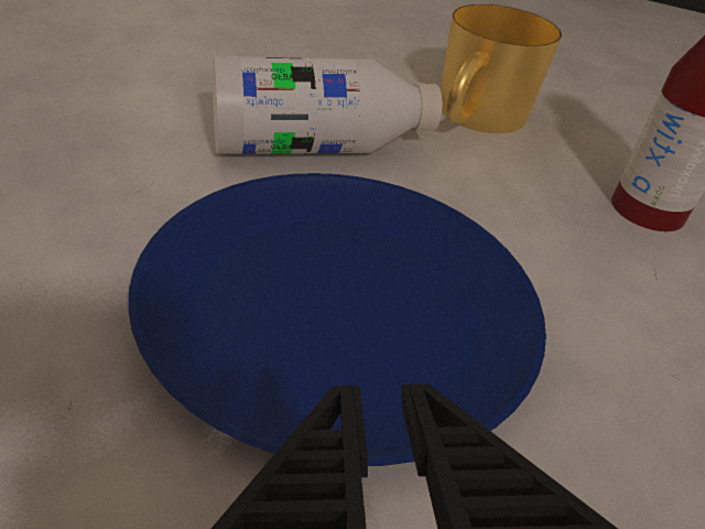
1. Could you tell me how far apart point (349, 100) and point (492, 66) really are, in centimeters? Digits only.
11.4
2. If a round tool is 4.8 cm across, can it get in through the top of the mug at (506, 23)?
Yes
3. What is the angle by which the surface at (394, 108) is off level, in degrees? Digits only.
68
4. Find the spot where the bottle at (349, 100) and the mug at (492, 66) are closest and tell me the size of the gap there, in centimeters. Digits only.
0.7
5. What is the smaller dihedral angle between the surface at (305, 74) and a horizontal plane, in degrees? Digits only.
23
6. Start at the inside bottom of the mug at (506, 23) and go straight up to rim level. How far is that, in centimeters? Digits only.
6.0
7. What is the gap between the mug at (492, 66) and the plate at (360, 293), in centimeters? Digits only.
7.8
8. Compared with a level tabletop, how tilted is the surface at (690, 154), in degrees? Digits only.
90
